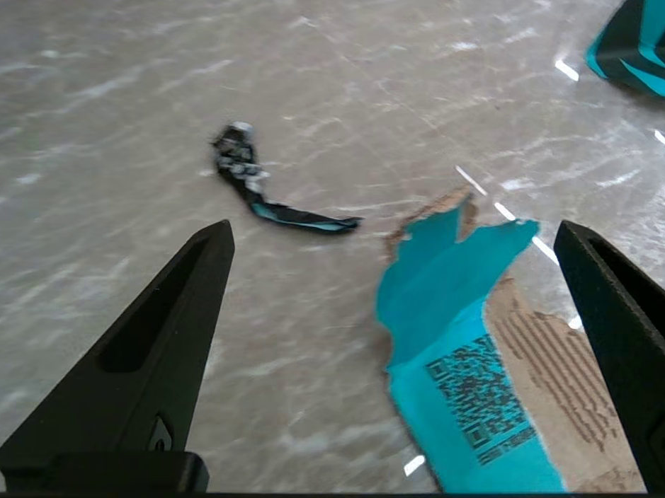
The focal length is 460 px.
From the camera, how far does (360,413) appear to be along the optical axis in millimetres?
171

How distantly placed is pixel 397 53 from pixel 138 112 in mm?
150

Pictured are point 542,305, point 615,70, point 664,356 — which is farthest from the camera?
point 615,70

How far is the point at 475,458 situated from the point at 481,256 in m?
0.07

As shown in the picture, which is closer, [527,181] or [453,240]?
[453,240]

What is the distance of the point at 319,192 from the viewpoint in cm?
22.3

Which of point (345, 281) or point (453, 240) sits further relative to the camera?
point (345, 281)

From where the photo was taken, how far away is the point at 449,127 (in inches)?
9.44

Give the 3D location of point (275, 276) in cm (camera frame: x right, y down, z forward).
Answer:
(-2.5, 1.2, 20.2)

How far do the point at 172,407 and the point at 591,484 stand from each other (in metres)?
0.15

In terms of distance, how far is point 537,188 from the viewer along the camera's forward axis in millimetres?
218

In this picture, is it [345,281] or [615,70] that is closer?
[345,281]

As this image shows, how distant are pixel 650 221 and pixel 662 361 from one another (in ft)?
0.54

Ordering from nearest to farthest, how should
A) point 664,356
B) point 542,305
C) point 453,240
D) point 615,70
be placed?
point 664,356 < point 453,240 < point 542,305 < point 615,70

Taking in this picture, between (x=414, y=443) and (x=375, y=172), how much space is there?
0.411 feet

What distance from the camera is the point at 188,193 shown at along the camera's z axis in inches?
8.91

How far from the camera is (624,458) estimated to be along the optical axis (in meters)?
0.16

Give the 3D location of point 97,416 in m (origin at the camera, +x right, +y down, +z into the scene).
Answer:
(-0.034, 0.024, 0.067)

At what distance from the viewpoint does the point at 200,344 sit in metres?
0.10

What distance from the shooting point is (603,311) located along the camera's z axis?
0.10 metres

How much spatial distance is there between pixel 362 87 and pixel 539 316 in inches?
6.06

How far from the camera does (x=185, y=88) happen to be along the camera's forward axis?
0.26 metres

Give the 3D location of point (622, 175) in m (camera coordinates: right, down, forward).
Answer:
(0.143, -0.036, 0.219)
